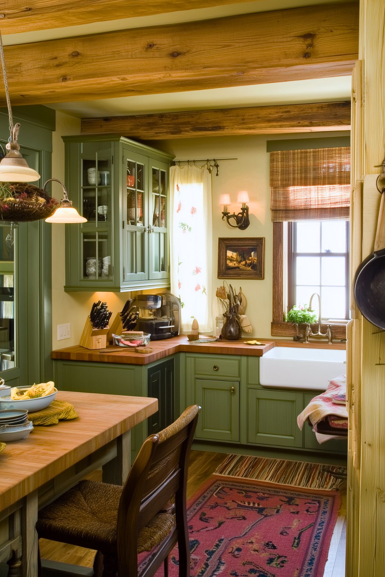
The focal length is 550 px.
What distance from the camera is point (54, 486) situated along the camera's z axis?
2098 mm

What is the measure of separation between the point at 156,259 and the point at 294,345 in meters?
1.41

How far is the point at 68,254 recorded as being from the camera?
4.27 meters

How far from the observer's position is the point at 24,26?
2.56m

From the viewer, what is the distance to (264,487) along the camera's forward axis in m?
3.80

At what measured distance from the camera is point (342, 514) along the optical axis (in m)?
3.40

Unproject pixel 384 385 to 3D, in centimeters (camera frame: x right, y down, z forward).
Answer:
(54, 27, 153)

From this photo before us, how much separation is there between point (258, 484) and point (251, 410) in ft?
2.22

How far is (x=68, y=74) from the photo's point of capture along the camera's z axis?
2.98m

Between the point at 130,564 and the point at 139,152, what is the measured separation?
3.35 m

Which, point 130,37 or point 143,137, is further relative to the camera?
point 143,137

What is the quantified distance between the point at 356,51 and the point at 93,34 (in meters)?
1.38

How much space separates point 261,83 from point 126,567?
2.43 metres

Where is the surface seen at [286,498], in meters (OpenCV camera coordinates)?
(0.63, 1.40, 3.63)

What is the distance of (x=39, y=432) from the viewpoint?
7.21 ft

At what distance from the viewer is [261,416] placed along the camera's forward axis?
14.3 feet

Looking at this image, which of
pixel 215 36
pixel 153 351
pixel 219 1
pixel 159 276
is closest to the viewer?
pixel 219 1

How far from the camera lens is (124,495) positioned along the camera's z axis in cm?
180

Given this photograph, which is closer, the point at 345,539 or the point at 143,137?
the point at 345,539

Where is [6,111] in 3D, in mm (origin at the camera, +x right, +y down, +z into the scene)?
(-1197, -1140, 3518)

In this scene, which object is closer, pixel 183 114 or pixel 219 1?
pixel 219 1

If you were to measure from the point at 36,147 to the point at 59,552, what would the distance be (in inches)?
104

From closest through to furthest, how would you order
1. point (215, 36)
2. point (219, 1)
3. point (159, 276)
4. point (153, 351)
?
1. point (219, 1)
2. point (215, 36)
3. point (153, 351)
4. point (159, 276)
